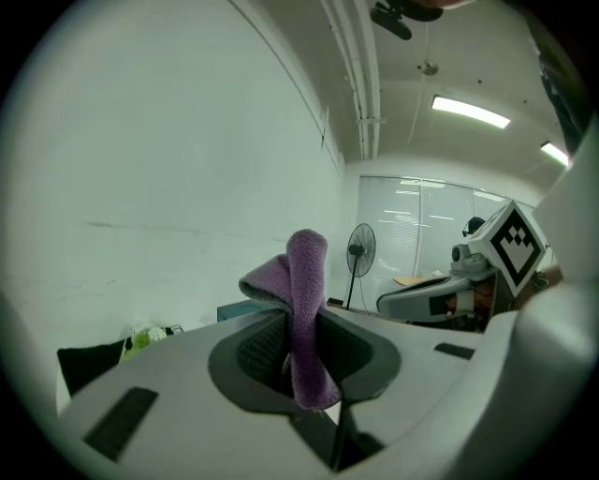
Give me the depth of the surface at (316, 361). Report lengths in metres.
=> ~0.091 metres
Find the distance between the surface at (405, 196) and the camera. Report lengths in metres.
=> ~1.998 metres
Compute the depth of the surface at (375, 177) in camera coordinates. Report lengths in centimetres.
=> ~219.0 centimetres
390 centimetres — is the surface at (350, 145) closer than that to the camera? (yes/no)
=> Yes
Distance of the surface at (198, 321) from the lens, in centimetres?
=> ~38.8 centimetres
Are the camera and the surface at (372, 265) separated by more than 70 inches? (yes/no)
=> Yes
